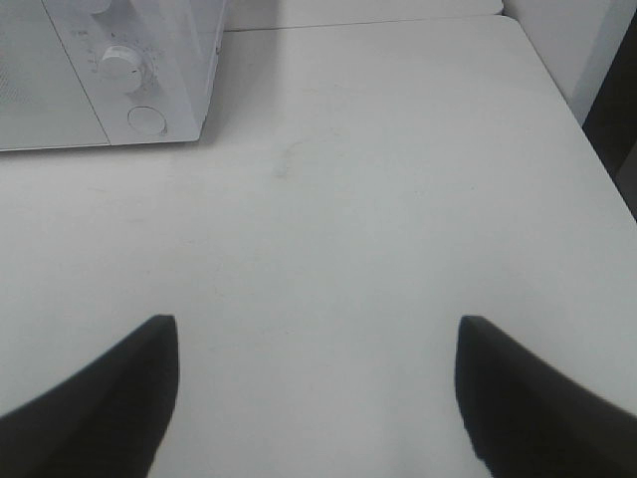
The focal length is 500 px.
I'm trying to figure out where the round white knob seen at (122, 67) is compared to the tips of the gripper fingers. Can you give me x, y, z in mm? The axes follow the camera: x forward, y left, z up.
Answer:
310, 169, 163
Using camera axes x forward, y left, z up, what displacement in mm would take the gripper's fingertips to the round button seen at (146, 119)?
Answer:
375, 171, 131
